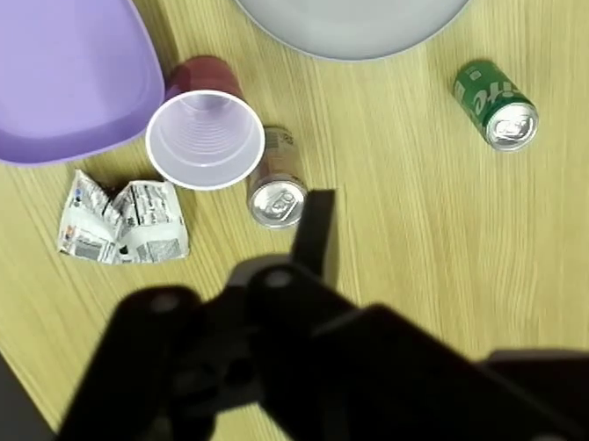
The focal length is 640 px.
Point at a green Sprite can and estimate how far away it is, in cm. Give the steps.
Position in the image: (495, 103)
Edge pixels: (474, 124), (516, 85)
Apparent size = sqrt((516 - 474)**2 + (124 - 85)**2) = 57 px
Real size ~ 5.5 cm
Distance = focal length * real size / apparent size = 640 * 5.5 / 57 = 61.8 cm
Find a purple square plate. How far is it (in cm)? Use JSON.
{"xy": [33, 58], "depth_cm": 56.7}
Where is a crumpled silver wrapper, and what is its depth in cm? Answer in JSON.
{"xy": [125, 222], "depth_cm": 63.5}
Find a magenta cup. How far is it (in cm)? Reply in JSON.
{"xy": [207, 140], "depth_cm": 59.0}
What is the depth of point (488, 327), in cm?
88.5
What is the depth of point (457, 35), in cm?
66.2
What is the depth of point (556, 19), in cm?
68.1
